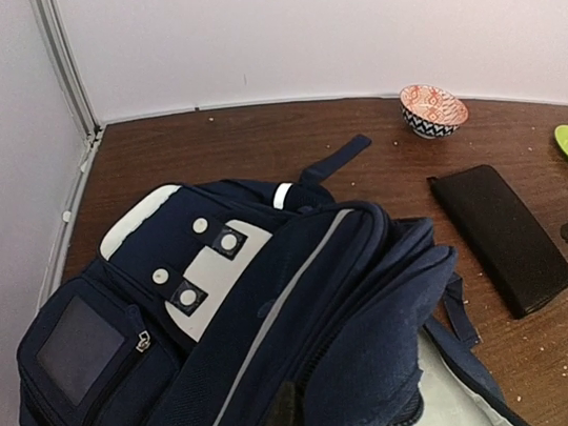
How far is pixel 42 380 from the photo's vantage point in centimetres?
24.9

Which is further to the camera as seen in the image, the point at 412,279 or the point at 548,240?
the point at 548,240

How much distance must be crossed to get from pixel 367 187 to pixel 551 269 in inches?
10.95

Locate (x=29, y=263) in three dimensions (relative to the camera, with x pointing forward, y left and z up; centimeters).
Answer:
(40.5, 35.5, -6.9)

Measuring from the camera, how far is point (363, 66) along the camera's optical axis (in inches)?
23.83

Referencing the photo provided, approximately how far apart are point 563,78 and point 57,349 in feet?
3.515

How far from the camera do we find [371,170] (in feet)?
1.656

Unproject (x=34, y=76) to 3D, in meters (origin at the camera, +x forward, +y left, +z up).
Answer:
(0.429, 0.390, 0.209)

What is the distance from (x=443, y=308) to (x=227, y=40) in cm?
51.4

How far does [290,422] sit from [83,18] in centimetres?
62.6

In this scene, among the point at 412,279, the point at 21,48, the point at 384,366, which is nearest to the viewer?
the point at 384,366

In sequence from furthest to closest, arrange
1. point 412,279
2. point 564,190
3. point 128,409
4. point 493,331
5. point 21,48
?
point 564,190 > point 21,48 > point 493,331 > point 128,409 > point 412,279

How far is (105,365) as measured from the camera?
272 millimetres

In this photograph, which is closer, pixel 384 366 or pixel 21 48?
pixel 384 366

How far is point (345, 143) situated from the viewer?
0.543m

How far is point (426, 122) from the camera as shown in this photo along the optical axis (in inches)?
19.69

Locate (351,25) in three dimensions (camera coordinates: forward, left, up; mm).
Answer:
(540, -112, 321)

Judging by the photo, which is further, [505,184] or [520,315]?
[505,184]

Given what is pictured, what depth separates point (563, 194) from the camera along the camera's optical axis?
476mm

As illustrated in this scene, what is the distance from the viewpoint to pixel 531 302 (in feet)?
1.103

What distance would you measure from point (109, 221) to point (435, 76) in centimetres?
63.9

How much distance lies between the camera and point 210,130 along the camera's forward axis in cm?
56.5

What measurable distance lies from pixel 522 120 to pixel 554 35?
0.227 m
